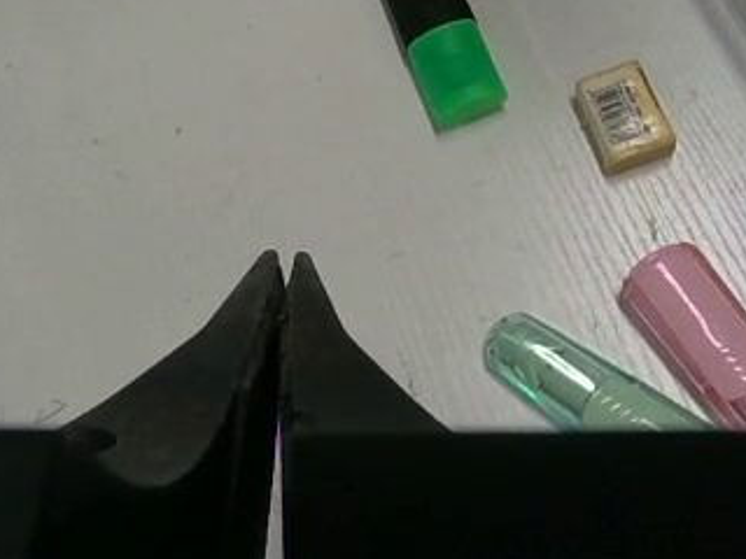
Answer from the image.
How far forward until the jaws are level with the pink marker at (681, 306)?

The approach depth from the fingertips to the pink marker at (681, 306) is about 62 millimetres.

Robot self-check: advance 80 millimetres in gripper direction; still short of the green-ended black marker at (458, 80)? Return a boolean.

True

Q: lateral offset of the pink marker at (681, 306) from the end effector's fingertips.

The TCP must translate sideways to align with the pink marker at (681, 306), by 115 millimetres to the right.

